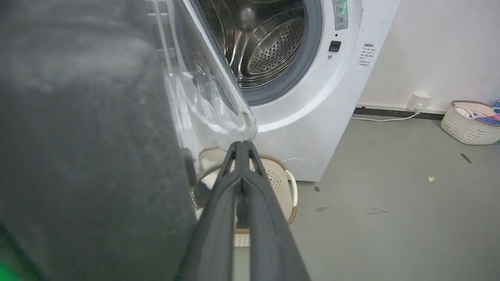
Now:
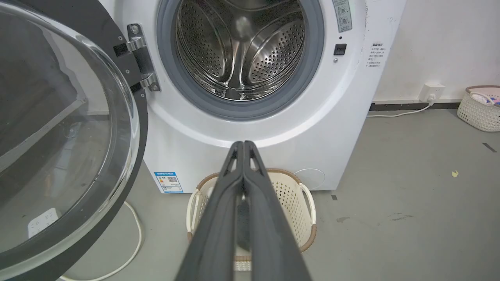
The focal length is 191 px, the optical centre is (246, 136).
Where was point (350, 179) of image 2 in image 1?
[333, 174]
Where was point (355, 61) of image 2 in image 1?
[347, 59]
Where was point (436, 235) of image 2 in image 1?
[406, 230]
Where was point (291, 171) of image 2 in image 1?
[279, 159]
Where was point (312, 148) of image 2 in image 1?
[300, 138]
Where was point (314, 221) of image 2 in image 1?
[295, 204]
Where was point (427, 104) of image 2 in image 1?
[414, 112]
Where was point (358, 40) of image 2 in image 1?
[352, 39]
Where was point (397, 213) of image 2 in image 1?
[373, 208]
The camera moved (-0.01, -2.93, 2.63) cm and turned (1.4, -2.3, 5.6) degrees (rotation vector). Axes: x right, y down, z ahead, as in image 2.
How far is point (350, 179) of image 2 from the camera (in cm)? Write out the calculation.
Match in image 1: (333, 174)
Lens distortion: small
Without the rotation = (333, 174) rotated by (-1.4, 2.3, -5.6) degrees = (347, 170)
Disparity in y = 170 - 179 = -9 px, too small to triangulate
Depth by eye: about 70.7 cm
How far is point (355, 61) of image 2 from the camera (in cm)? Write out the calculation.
Match in image 1: (347, 59)
Lens distortion: small
Without the rotation = (347, 59) rotated by (-1.4, 2.3, -5.6) degrees = (348, 53)
Disparity in y = 53 - 61 = -8 px, too small to triangulate
Depth by eye: about 38.4 cm
